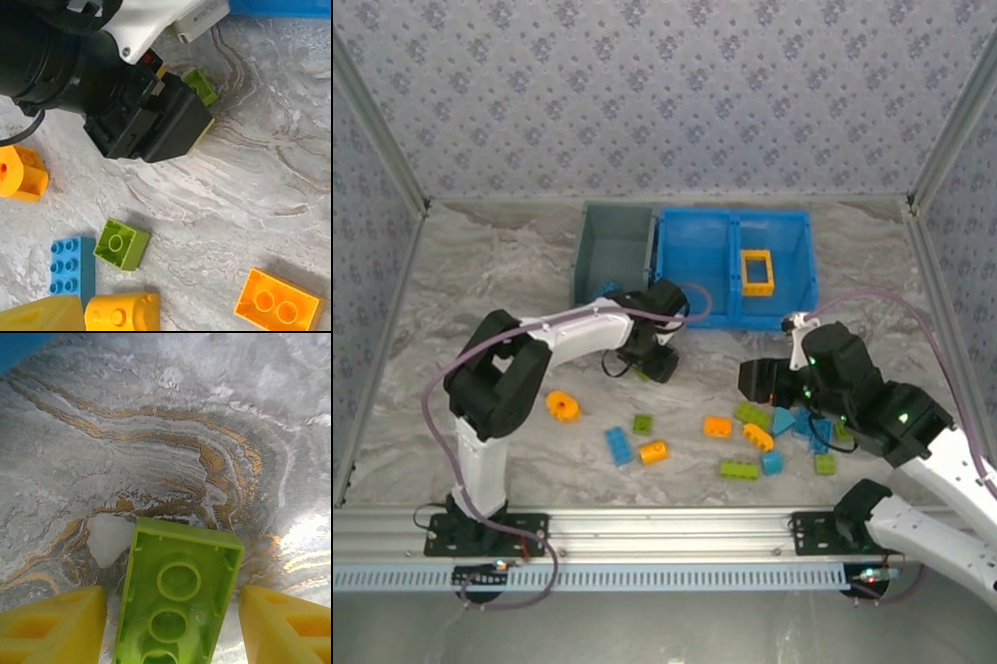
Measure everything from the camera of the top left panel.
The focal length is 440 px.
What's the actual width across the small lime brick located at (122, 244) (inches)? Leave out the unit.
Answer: 1.5
